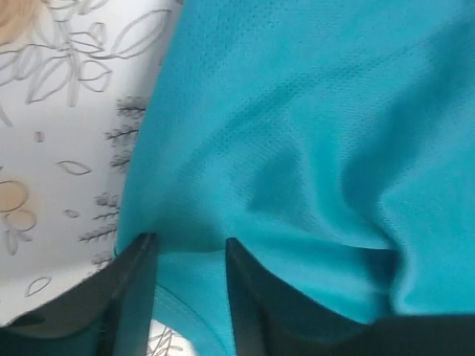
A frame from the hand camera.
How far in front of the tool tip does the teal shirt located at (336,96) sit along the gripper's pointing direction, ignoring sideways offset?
1.2 in
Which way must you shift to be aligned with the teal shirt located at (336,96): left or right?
Right
